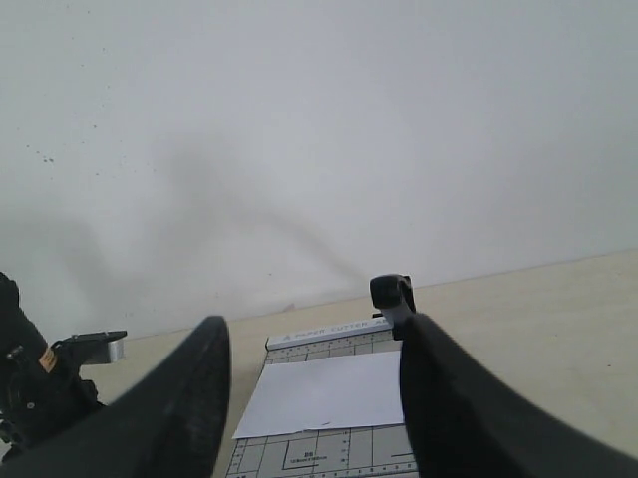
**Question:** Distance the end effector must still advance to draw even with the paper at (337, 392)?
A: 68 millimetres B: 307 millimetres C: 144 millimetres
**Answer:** B: 307 millimetres

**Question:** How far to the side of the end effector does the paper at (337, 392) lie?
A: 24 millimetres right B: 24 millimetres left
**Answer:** A: 24 millimetres right

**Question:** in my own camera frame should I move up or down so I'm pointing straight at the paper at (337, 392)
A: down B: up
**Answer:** A: down

